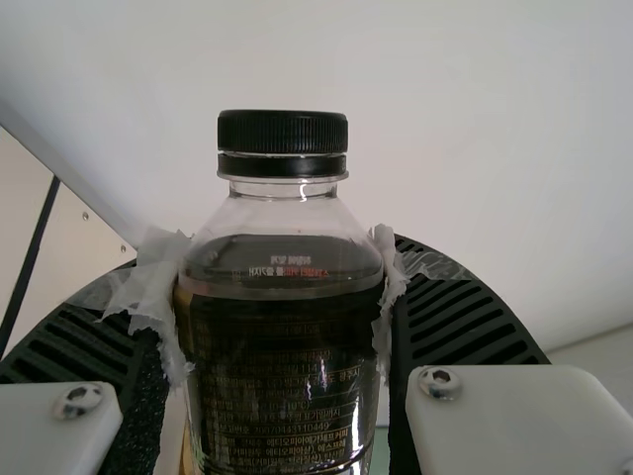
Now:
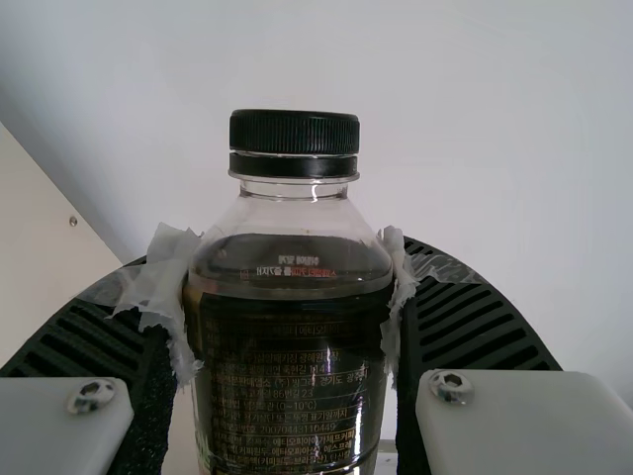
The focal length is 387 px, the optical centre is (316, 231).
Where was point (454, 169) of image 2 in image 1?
[457, 30]
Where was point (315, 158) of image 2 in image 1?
moved
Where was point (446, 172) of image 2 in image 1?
[447, 35]
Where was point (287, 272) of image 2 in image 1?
moved
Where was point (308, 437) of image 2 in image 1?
moved
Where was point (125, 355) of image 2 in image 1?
on the gripper
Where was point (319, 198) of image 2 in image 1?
moved
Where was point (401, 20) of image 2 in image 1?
out of view
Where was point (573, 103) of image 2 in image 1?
out of view
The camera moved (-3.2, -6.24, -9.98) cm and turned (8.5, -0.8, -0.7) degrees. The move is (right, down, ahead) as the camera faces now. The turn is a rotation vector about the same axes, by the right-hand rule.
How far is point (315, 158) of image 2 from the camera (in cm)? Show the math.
In image 1: it moved, so can't triangulate
Depth by eye ≈ 9.8 cm
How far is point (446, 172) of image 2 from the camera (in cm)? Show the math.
In image 1: (447, 35)
Lens distortion: small
Without the rotation = (447, 35) rotated by (-8.5, 0.8, 0.7) degrees = (447, 103)
Disparity in y = 103 − 172 = -69 px
Pixels from centre = 103 − 231 = -128 px
Depth = (focal length × move down − pixels from centre × move ahead) / disparity = (387 × (-6.24) − (-128) × (-9.98)) / (-69) = (-2414.88 − 1277.44) / (-69) = -3692.32 / (-69) = 53.5 cm
